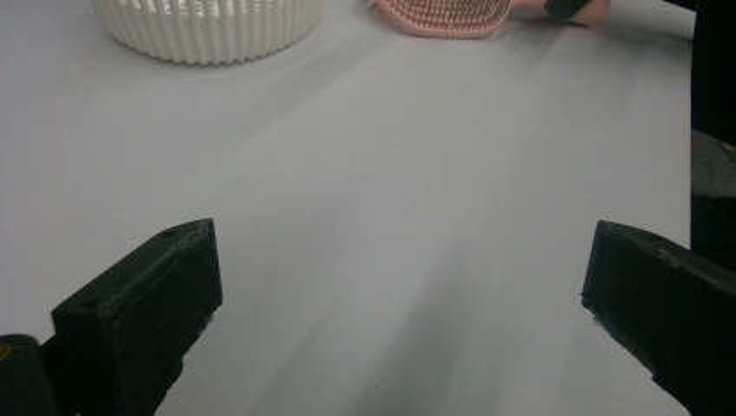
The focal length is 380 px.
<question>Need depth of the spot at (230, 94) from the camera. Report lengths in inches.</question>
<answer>roughly 8.4 inches</answer>
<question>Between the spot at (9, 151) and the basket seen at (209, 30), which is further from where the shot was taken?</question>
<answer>the basket seen at (209, 30)</answer>
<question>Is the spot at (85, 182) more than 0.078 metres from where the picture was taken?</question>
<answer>yes</answer>
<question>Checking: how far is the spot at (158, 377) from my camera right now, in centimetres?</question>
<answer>roughly 6.6 centimetres</answer>
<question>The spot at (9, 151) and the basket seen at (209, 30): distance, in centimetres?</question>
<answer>roughly 10.9 centimetres</answer>
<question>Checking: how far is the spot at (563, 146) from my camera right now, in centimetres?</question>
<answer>roughly 23.5 centimetres</answer>
